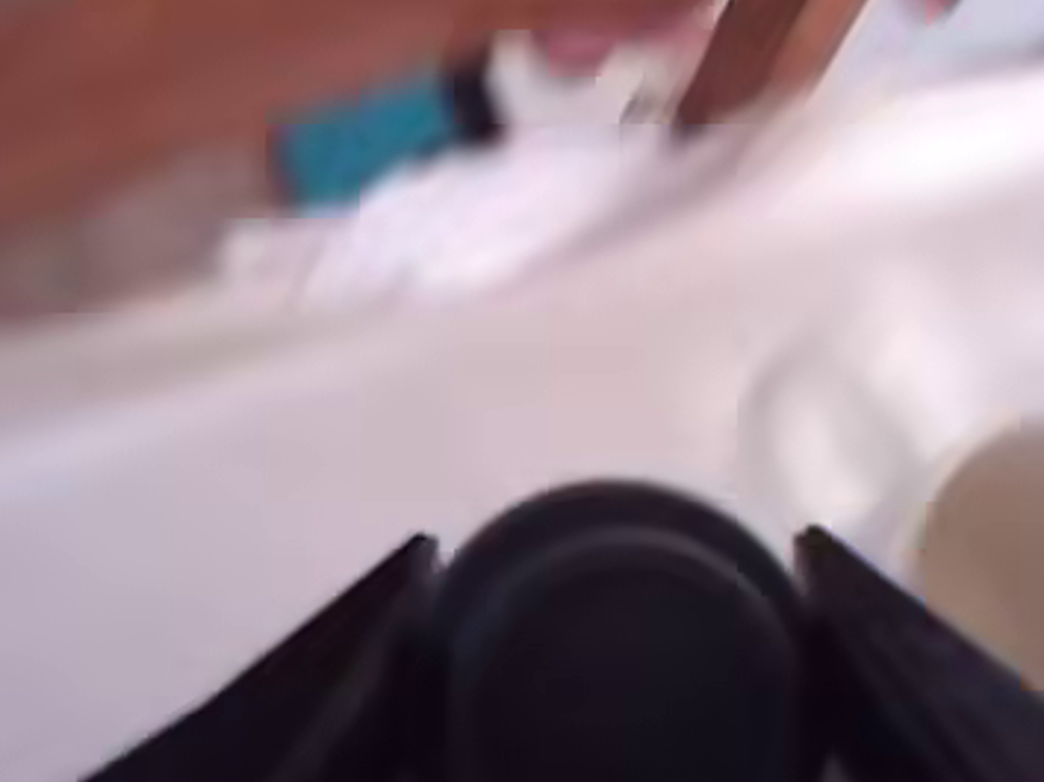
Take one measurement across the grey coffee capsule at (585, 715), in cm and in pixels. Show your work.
True size ≈ 3.3 cm
Endpoints: (410, 745), (808, 678)
Size in the image = sqrt((808 - 410)^2 + (745 - 678)^2) = 404 px
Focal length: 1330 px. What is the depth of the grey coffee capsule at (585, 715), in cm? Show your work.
Depth = focal length * true size / size in the image = 1330 * 3.3 / 404 = 10.9 cm
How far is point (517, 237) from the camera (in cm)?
25.5
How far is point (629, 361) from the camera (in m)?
0.26
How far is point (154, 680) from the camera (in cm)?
22.4
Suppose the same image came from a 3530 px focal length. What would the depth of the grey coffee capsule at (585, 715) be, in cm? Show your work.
Depth = focal length * true size / size in the image = 3530 * 3.3 / 404 = 28.8 cm
